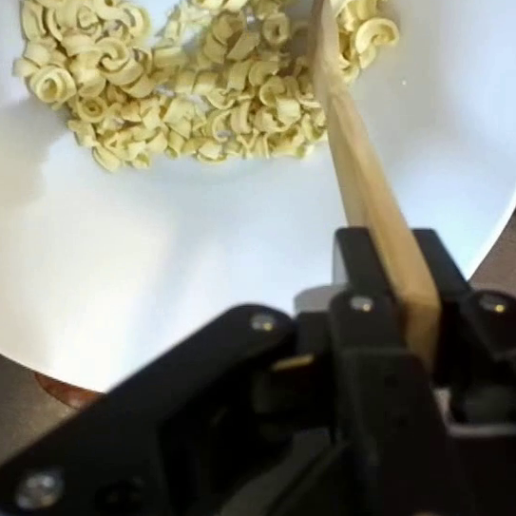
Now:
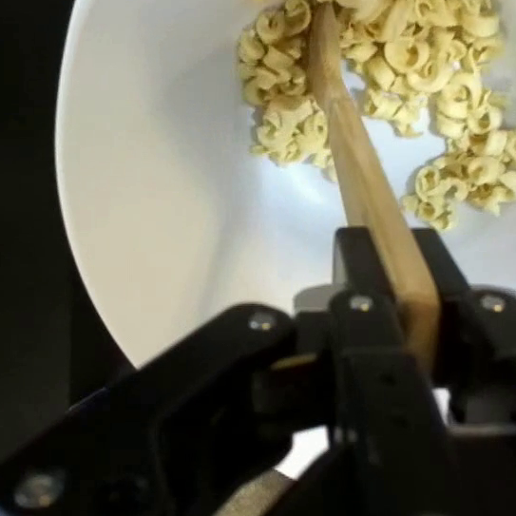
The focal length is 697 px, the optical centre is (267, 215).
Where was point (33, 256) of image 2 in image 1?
out of view
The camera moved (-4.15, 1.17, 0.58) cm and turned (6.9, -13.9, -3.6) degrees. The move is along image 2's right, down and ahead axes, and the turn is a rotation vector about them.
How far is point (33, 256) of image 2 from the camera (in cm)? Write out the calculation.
Match in image 1: out of view, so can't triangulate
Depth ≈ 48.8 cm
